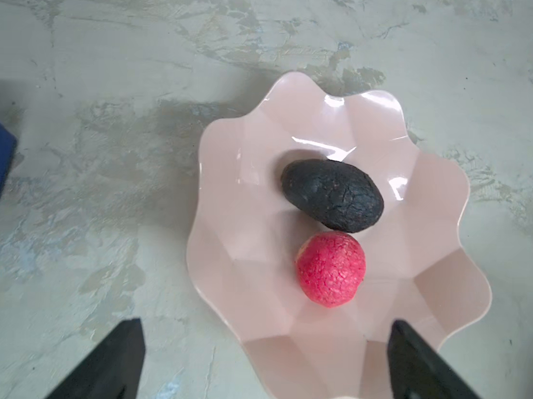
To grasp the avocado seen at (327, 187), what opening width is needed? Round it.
Best guess: 0.05 metres.
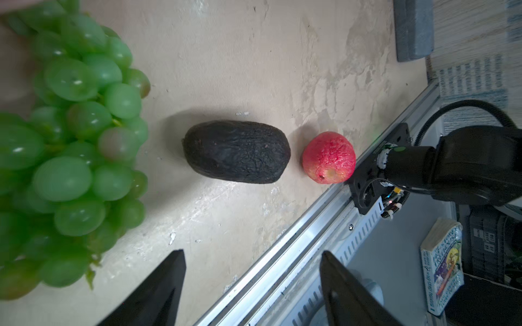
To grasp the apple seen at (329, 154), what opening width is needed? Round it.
Best guess: 0.06 metres.
